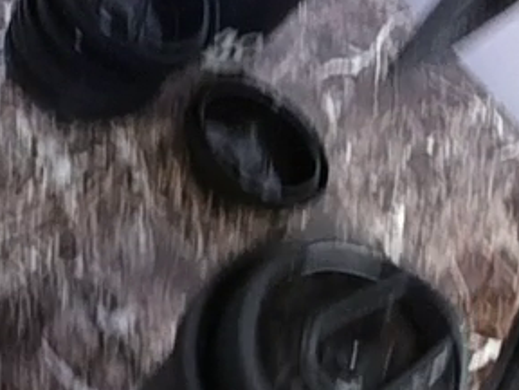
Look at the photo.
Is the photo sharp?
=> No, it's blurry
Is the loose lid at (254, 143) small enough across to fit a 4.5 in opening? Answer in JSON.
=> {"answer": true}
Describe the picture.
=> A blurry view of several dark round objects, one a small open cap-like piece, on brown ground that looks covered in dry leaves or wood chips, with a pale object at the upper right.
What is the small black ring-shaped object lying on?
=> Brown, litter-strewn ground
